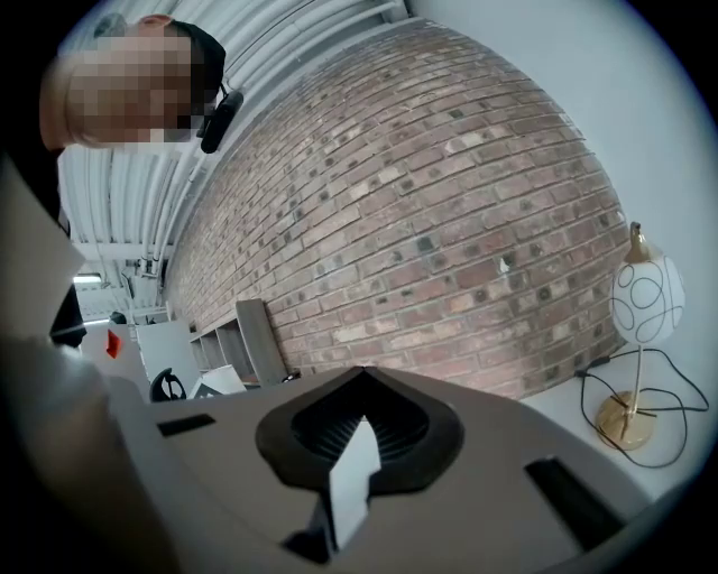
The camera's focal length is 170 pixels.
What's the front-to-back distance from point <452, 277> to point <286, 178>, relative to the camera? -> 8.0 inches
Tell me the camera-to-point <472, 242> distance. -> 15.1 inches
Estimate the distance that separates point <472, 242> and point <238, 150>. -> 56.0 inches
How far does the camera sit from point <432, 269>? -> 16.8 inches
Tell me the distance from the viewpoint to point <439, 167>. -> 15.6 inches
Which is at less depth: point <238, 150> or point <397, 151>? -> point <397, 151>
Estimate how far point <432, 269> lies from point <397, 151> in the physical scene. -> 14.8 inches
